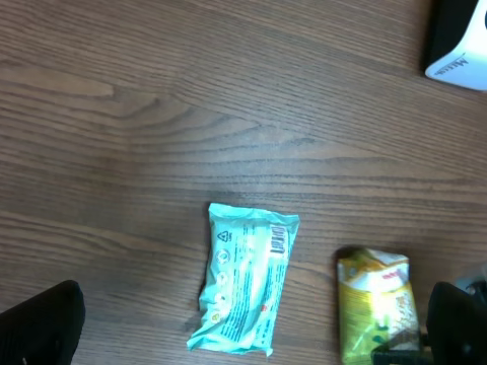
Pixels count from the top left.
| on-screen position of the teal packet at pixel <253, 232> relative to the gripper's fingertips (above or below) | Above. |
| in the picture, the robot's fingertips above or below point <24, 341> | Above. |
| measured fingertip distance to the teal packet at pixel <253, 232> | 192mm. |
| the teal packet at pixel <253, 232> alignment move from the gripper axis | Right by 2mm and down by 92mm. |
